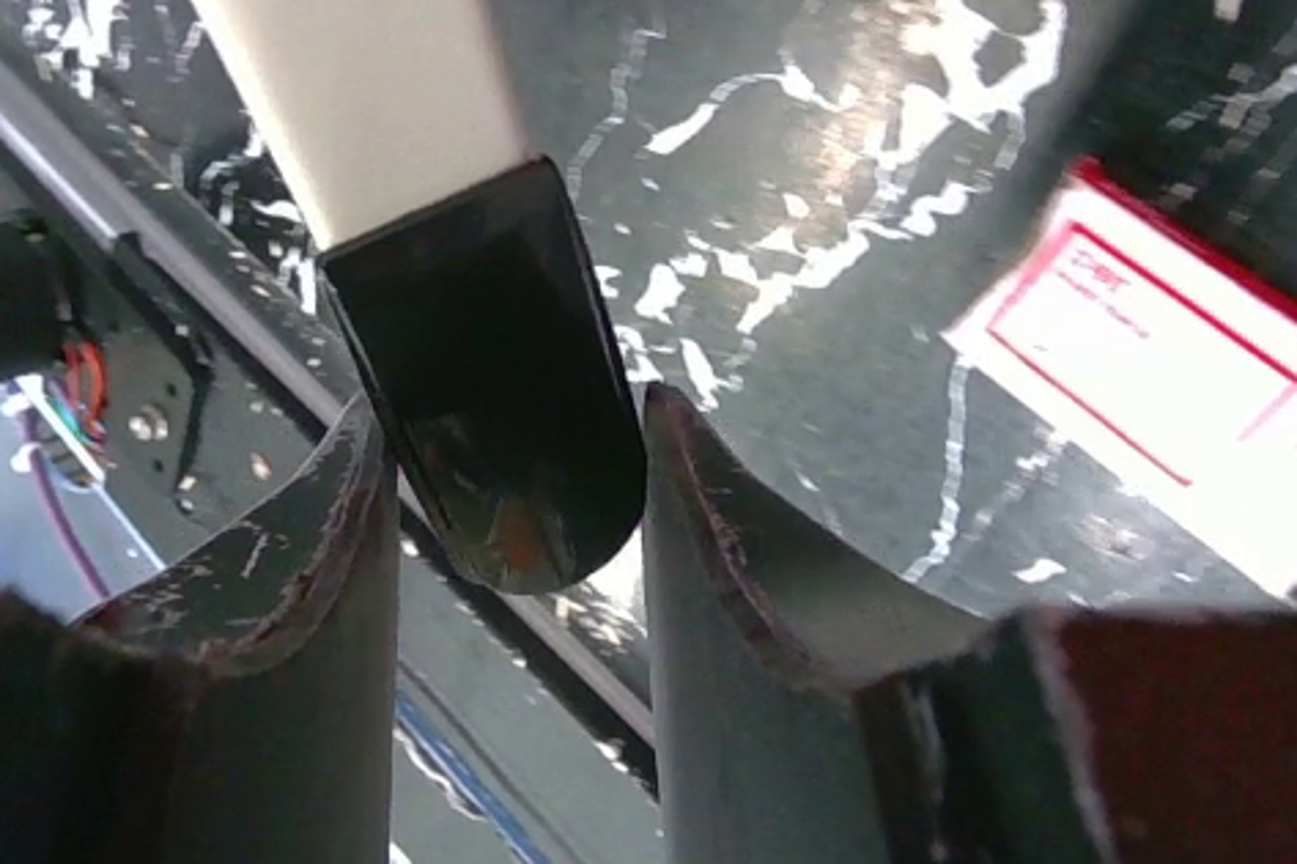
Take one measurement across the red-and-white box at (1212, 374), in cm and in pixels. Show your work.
True size ≈ 3.9 cm
Opposite edges: (1130, 481), (1274, 295)
Size in pixels = sqrt((1274 - 1130)^2 + (481 - 295)^2) = 235 px
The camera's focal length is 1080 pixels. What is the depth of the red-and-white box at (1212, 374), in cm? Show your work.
Distance from the camera = focal length * true size / size in pixels = 1080 * 3.9 / 235 = 17.9 cm
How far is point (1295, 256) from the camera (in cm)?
17.3
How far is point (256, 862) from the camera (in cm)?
6.7
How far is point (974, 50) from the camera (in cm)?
19.7
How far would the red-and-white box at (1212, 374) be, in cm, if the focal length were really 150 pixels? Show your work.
Distance from the camera = focal length * true size / size in pixels = 150 * 3.9 / 235 = 2.5 cm
